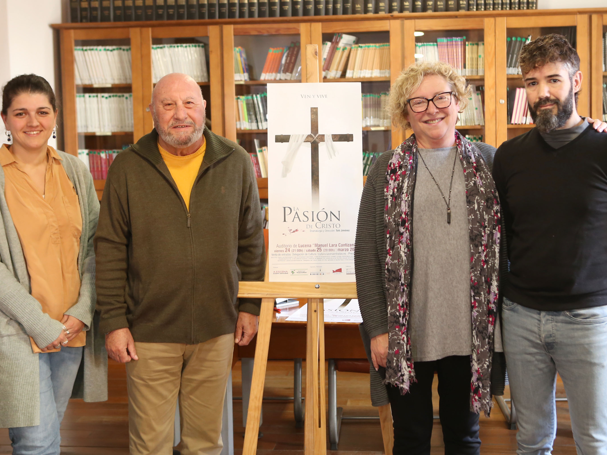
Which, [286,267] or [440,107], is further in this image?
[286,267]

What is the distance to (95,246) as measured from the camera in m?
1.87

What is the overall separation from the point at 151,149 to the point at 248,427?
3.18 feet

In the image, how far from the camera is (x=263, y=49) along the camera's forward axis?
3.99 metres

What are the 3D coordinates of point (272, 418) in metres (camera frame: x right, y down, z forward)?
(-0.17, 1.01, 3.08)

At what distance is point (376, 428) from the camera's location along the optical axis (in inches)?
115

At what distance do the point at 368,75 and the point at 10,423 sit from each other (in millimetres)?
3036

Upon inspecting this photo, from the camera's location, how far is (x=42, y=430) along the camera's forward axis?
1.87 meters

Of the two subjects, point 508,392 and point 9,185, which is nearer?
point 9,185

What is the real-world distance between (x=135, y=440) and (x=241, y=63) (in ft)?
9.06

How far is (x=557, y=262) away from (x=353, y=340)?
1.09 meters

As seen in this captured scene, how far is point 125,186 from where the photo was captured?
1.86 metres

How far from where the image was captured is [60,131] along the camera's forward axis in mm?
4266

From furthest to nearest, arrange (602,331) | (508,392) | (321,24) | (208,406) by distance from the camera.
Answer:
(321,24), (508,392), (208,406), (602,331)

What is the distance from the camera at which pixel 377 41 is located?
3.93 m

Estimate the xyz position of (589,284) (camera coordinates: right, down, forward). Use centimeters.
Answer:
(78, 16, 158)

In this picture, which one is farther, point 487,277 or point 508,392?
point 508,392

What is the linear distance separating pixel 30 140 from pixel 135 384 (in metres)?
0.86

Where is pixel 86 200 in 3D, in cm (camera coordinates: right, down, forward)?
(-76, -9, 203)

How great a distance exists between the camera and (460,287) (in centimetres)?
168

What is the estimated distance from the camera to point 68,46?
13.3 feet

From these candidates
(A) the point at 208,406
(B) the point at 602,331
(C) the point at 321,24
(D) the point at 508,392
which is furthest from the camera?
(C) the point at 321,24

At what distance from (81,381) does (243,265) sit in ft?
2.32
